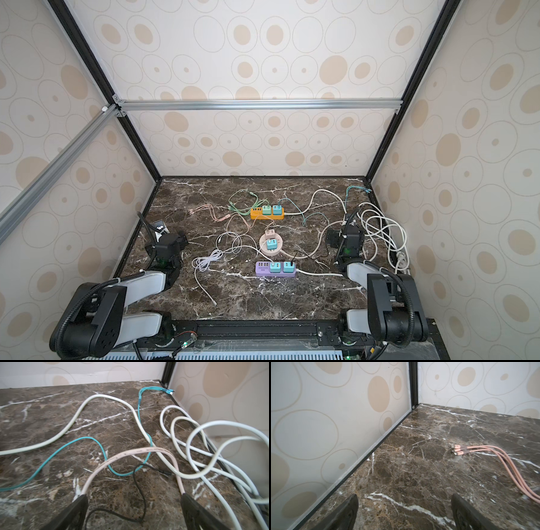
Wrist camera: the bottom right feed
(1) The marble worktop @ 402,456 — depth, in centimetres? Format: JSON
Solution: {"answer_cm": 26.0}
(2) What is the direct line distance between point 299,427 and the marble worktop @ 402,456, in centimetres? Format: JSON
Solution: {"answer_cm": 22.4}
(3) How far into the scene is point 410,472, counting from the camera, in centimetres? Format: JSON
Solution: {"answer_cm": 22.6}
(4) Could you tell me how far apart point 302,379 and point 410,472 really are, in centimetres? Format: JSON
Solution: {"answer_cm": 27.1}
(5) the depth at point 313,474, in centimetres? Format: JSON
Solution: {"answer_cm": 22.7}
